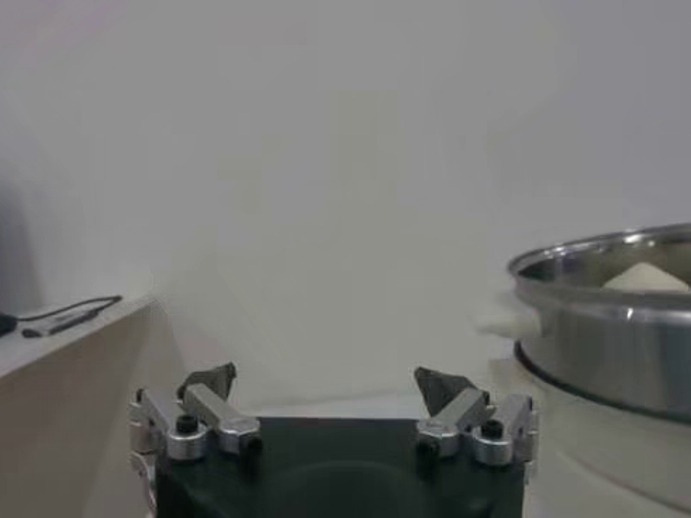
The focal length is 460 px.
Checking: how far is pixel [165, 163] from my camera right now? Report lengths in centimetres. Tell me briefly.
I'd estimate 68.1 cm.

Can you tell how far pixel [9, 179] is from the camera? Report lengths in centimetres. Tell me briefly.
The camera is 70.1 cm from pixel [9, 179].

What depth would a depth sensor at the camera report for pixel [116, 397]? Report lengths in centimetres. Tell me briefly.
Maybe 73.4 cm.

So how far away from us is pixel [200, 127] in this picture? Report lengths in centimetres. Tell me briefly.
Estimated at 67.2 cm.

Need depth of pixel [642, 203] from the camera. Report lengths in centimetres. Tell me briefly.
Estimated at 64.2 cm.

